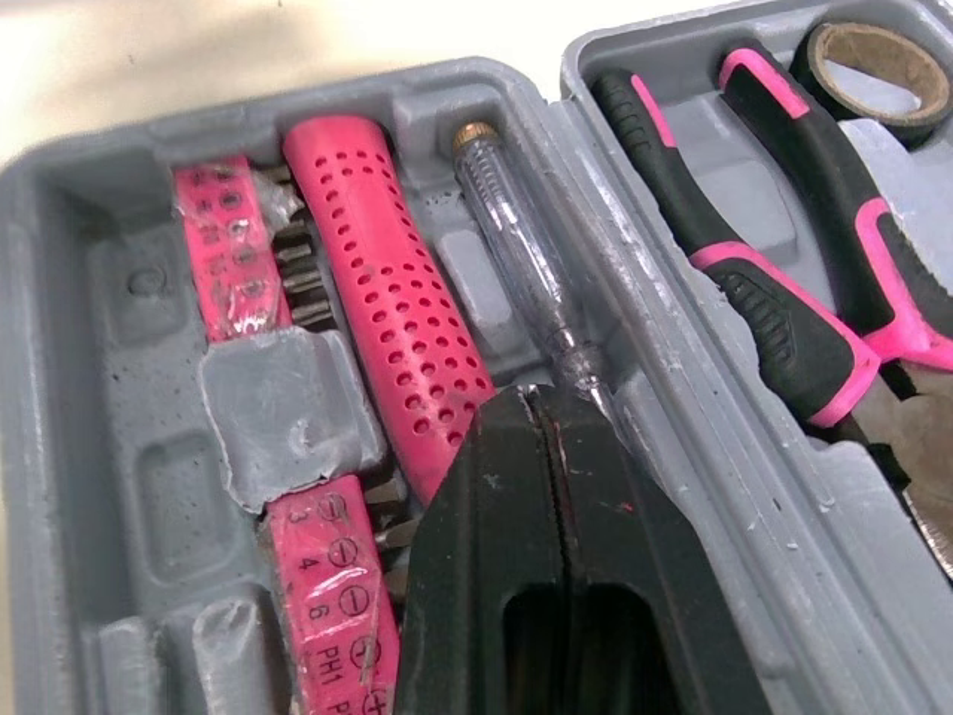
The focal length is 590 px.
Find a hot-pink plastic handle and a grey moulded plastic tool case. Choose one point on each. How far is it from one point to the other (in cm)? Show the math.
Hot-pink plastic handle: pixel (390, 321), depth ≈ 10.7 cm
Grey moulded plastic tool case: pixel (149, 493), depth ≈ 10.3 cm
Offset in the image plane ≈ 5.3 cm
Depth offset = 10.7 - 10.3 = 0.4 cm
Total distance = sqrt(offset in the image plane^2 + depth offset^2) = sqrt(5.3^2 + 0.4^2) = 5.3 cm
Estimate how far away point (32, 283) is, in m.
0.110
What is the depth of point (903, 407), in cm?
11.0
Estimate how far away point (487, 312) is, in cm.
12.0
